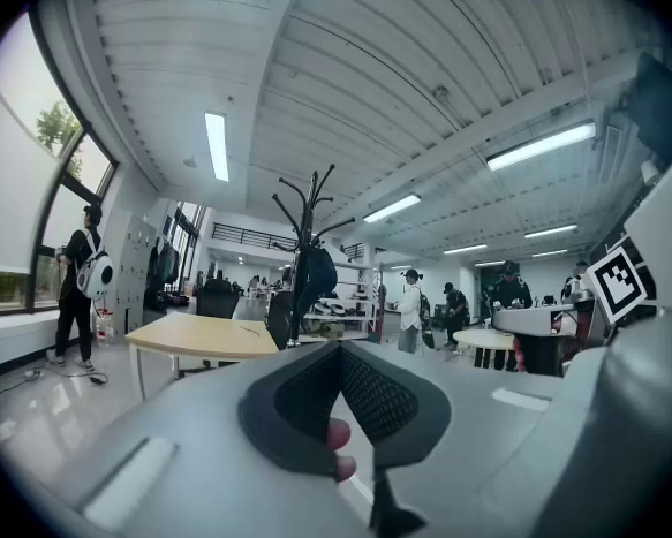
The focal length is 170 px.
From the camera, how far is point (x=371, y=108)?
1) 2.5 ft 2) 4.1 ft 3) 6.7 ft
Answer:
2
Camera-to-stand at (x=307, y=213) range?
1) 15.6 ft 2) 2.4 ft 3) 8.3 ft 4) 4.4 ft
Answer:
2
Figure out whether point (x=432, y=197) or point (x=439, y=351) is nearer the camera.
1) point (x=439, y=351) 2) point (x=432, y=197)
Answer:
2
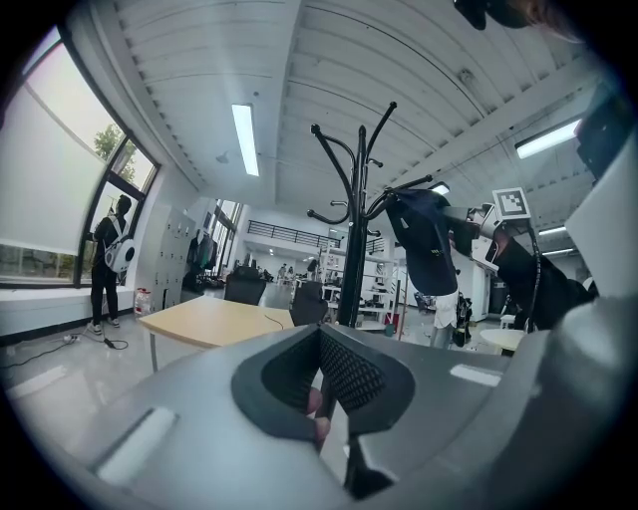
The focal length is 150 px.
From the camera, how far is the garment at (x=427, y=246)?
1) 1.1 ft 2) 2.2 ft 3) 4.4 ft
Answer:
1
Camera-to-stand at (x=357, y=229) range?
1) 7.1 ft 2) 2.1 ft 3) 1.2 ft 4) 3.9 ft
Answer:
3
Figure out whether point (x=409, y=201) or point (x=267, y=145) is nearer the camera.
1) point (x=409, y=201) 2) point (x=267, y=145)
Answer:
1
